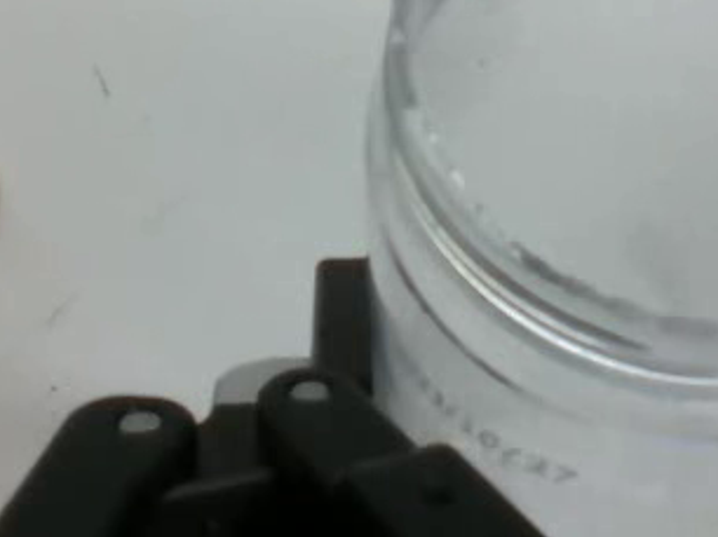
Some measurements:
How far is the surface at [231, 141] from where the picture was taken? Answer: Estimated at 385 millimeters.
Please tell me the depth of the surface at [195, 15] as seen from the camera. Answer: Its depth is about 405 millimeters.
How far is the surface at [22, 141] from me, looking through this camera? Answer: Close to 379 millimeters.
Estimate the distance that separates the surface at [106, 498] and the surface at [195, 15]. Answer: That's roughly 293 millimeters.
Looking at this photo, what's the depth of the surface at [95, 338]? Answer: That's 353 millimeters.
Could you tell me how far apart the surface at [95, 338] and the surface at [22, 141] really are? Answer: My estimate is 63 millimeters.
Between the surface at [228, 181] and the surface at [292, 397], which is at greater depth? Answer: The surface at [228, 181] lies farther out.
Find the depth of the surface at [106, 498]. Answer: I'd estimate 129 millimeters.
